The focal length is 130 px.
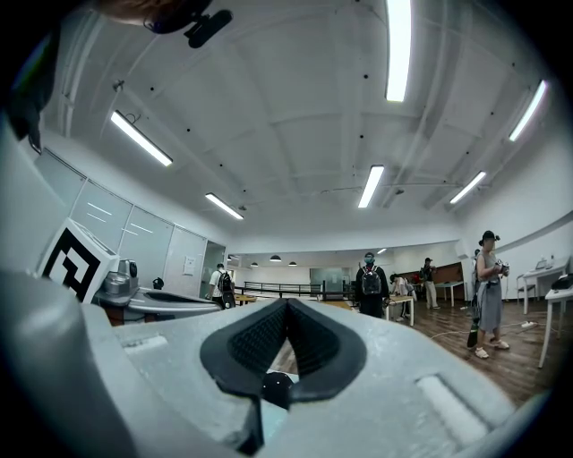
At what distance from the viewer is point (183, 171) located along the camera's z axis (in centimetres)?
262.9

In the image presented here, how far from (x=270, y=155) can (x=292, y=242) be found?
2.46 m

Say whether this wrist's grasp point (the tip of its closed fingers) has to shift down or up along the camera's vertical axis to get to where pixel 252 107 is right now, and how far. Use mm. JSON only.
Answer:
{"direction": "up", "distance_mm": 1984}

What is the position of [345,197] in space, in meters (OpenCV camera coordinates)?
(1.592, -0.957, 3.606)

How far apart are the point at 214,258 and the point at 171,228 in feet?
5.70

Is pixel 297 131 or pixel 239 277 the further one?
pixel 239 277

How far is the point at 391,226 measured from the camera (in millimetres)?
3432

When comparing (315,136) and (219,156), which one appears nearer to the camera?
(315,136)

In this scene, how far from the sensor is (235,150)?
2.40 meters

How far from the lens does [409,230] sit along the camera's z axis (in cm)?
323.9

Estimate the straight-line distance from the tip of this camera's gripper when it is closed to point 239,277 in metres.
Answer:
6.38

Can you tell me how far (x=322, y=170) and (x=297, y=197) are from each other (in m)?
1.16

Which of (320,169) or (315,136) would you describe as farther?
(320,169)

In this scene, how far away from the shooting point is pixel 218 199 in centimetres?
255.9

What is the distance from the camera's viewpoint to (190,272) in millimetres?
2955

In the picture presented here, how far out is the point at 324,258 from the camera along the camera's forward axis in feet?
18.04

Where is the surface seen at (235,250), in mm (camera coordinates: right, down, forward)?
(-1802, 680, 4404)

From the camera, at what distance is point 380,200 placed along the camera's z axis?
3.47 meters

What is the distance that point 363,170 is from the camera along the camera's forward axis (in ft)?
8.74

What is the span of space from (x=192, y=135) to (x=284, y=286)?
5902 millimetres

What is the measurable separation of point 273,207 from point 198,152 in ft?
8.61

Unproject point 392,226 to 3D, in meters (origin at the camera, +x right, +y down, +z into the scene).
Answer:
(3.060, -0.126, 3.425)

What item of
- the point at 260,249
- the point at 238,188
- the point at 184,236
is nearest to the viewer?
the point at 184,236

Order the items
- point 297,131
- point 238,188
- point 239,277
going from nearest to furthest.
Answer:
1. point 297,131
2. point 238,188
3. point 239,277

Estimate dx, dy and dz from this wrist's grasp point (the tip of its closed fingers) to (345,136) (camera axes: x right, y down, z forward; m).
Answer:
(1.009, -1.742, 1.916)

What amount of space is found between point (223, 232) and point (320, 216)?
10.485 feet

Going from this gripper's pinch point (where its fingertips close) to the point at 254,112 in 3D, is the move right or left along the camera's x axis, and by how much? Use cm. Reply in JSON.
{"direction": "left", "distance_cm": 53.8}
